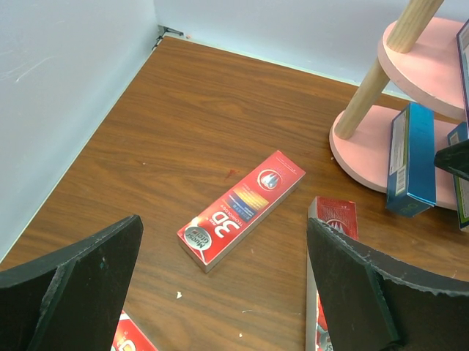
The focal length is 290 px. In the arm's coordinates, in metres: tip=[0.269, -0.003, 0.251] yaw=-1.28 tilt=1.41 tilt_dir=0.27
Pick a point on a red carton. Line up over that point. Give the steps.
Red carton: pixel (209, 237)
Spot straight below the gripper: (214, 301)
Offset right in the picture ≈ -0.010 m
Offset up in the picture ≈ 0.069 m
Picture right, in the arm's axes = (cos(yaw), sin(yaw)) = (cos(-1.28), sin(-1.28)) = (0.287, -0.958)
Picture up, in the arm's axes = (-sin(yaw), cos(yaw)) = (0.958, 0.287)
Move = offset right · picture right + offset up · picture up = -0.010 · (0.287, -0.958) + 0.069 · (0.958, 0.287) = (0.063, 0.029) m
Target = tip + move = (0.269, -0.003) + (0.063, 0.029) = (0.332, 0.026) m
Length of the move = √(0.063² + 0.029²) = 0.069 m
Already lined up (within 0.02 m)? 0.069 ≥ 0.02, so no
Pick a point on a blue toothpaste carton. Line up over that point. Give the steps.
Blue toothpaste carton: pixel (411, 175)
Spot straight below the gripper: (214, 301)
Offset right in the picture ≈ 0.261 m
Offset up in the picture ≈ 0.149 m
Picture right, in the arm's axes = (cos(yaw), sin(yaw)) = (cos(-1.28), sin(-1.28)) = (0.287, -0.958)
Picture up, in the arm's axes = (-sin(yaw), cos(yaw)) = (0.958, 0.287)
Move = offset right · picture right + offset up · picture up = 0.261 · (0.287, -0.958) + 0.149 · (0.958, 0.287) = (0.218, -0.207) m
Target = tip + move = (0.269, -0.003) + (0.218, -0.207) = (0.487, -0.210) m
Length of the move = √(0.218² + (-0.207)²) = 0.301 m
Already lined up (within 0.02 m)? 0.301 ≥ 0.02, so no
